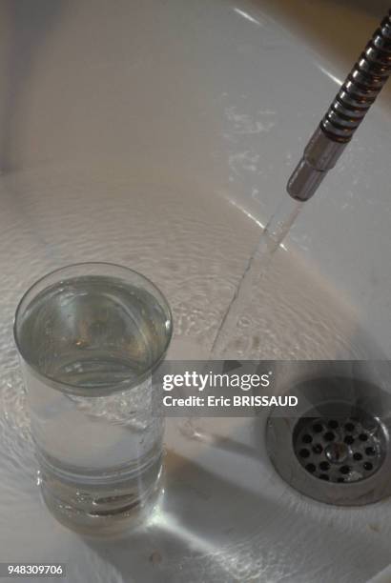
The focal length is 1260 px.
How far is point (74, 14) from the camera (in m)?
0.81
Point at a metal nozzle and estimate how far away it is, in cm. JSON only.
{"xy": [314, 165], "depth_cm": 59.6}
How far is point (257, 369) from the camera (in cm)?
74.1
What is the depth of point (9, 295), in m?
0.77
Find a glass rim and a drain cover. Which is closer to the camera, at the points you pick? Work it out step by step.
Glass rim: at (81, 389), depth ≈ 56.7 cm
Drain cover: at (339, 447), depth ≈ 70.8 cm
Depths: 56.7 < 70.8
Answer: glass rim
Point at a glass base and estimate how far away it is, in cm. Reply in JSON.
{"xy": [100, 504], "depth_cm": 64.7}
